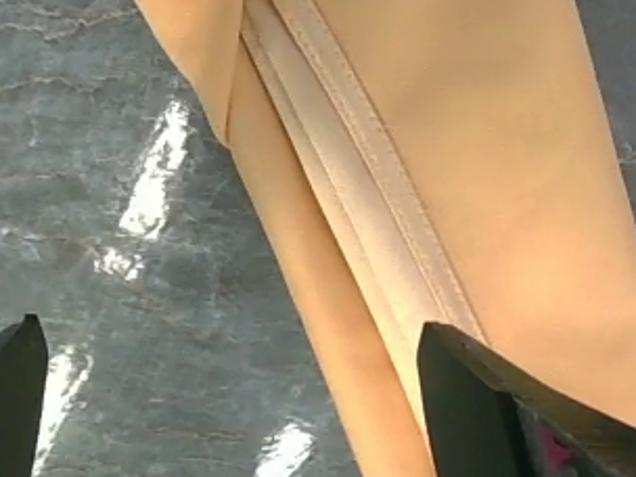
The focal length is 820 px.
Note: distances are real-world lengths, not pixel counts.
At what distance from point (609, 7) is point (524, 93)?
3.3 centimetres

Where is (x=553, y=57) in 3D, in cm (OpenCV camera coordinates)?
(5.3, -4.1, 18.9)

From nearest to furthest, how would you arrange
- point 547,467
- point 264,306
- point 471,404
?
point 547,467, point 471,404, point 264,306

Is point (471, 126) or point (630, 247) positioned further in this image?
point (630, 247)

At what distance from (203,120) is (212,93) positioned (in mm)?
22

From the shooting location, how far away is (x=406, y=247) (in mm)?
206

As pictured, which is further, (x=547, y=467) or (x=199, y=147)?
(x=199, y=147)

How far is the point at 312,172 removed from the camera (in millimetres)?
199

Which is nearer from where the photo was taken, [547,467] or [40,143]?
[547,467]

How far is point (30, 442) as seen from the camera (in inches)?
5.38

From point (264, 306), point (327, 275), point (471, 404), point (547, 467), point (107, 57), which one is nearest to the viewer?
point (547, 467)

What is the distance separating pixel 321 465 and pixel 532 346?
0.293 ft

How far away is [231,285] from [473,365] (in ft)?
0.388

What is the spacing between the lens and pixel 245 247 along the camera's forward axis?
22.6 centimetres

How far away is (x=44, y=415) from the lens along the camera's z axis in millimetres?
251

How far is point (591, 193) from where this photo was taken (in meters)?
0.208

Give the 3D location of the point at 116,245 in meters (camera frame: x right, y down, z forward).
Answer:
(-0.055, 0.002, 0.221)

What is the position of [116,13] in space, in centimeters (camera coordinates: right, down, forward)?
(-4.7, -5.3, 18.7)

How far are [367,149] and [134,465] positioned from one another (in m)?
0.140

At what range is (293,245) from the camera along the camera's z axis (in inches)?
8.23

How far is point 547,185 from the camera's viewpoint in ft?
0.673

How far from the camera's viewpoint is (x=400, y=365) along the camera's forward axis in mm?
228

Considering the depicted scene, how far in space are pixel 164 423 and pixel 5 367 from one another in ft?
0.468
